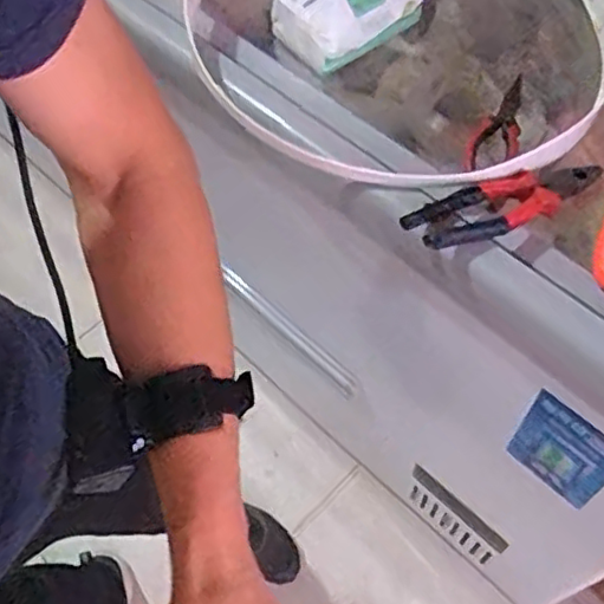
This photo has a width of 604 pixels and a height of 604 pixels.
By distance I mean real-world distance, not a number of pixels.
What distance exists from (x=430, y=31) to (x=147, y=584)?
3.274 feet

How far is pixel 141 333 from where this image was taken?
1.418 feet

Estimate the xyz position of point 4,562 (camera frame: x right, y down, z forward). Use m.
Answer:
(-0.216, 0.188, 0.539)

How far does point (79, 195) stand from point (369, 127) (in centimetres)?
38.3

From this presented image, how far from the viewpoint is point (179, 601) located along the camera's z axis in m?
0.376

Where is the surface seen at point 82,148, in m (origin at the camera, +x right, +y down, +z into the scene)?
(-0.115, -0.081, 0.386)

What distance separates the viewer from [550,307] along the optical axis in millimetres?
615

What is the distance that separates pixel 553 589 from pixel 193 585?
808 millimetres

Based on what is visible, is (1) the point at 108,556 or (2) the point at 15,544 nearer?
(2) the point at 15,544

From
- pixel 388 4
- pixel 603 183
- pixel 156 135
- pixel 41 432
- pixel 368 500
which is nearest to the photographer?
pixel 156 135

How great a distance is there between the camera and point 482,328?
0.689 metres

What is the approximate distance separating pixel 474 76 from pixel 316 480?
2.543ft

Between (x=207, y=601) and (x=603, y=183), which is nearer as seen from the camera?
(x=207, y=601)

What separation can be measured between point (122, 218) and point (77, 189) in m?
0.036

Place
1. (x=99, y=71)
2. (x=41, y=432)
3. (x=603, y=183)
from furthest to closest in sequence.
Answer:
(x=603, y=183), (x=41, y=432), (x=99, y=71)

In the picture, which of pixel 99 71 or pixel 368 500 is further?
pixel 368 500

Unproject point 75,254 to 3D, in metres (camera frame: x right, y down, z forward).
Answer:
(-0.218, -0.046, 0.707)

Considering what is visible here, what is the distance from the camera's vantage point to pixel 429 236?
633 millimetres

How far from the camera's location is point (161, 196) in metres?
0.423

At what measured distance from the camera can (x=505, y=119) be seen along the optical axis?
2.419 ft

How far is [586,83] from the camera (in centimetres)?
93.2

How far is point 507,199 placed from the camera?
2.183ft

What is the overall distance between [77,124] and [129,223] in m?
0.072
